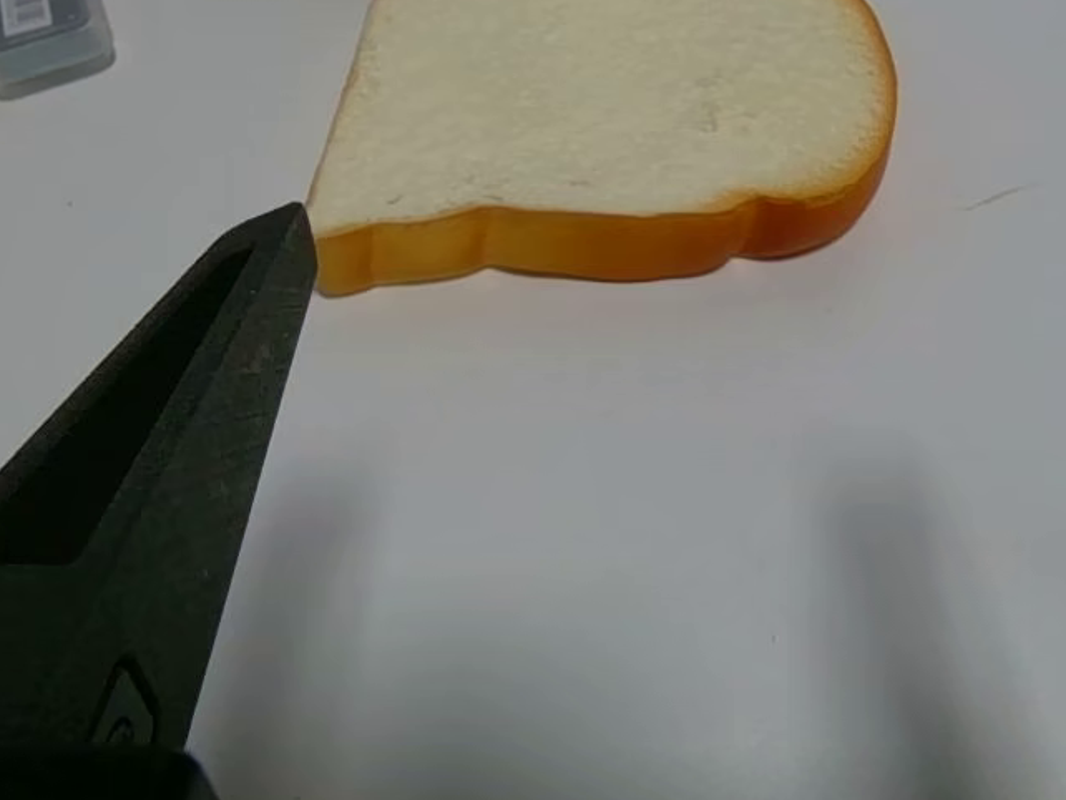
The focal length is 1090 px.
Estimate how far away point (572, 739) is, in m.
0.180
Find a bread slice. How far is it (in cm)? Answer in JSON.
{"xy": [615, 121], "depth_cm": 25.6}
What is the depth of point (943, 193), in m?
0.265
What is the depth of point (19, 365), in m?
0.241
